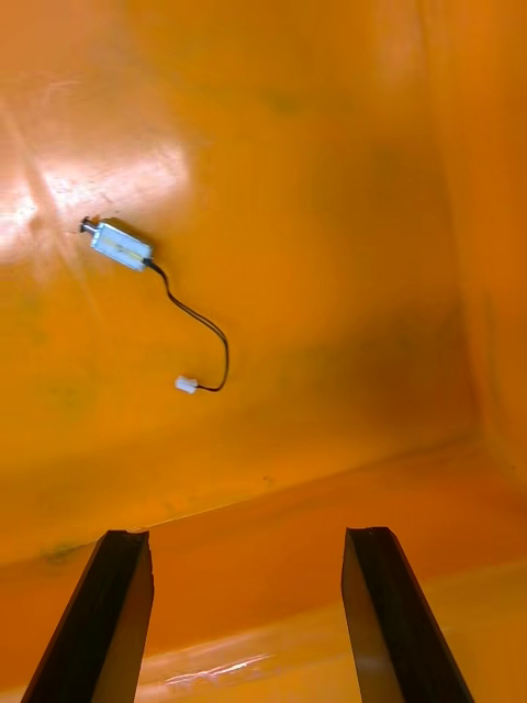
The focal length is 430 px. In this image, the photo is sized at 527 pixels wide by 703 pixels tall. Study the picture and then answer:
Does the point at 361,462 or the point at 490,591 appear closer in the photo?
the point at 490,591

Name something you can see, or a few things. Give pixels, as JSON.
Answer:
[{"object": "black cable", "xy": [200, 319]}]

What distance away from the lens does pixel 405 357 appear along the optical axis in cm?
19.5

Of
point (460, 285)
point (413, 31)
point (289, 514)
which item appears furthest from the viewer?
point (289, 514)

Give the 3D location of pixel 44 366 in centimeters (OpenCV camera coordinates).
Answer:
(-9.2, 1.1, 18.9)

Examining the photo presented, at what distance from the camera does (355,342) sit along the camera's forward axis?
0.627ft

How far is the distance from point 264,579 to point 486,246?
6.33 inches

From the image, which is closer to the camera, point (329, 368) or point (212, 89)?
point (212, 89)

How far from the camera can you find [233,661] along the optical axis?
166 mm

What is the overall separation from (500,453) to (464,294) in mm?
76

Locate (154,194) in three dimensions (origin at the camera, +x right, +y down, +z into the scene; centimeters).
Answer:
(-3.8, -5.6, 16.6)

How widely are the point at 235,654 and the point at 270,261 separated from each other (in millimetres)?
154

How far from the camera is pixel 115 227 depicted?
160 mm

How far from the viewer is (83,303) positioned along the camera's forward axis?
180 mm

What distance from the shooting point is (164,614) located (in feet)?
0.585

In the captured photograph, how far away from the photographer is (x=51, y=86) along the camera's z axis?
15.1 cm

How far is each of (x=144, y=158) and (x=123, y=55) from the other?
3.4 centimetres

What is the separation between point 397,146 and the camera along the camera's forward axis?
0.163 m
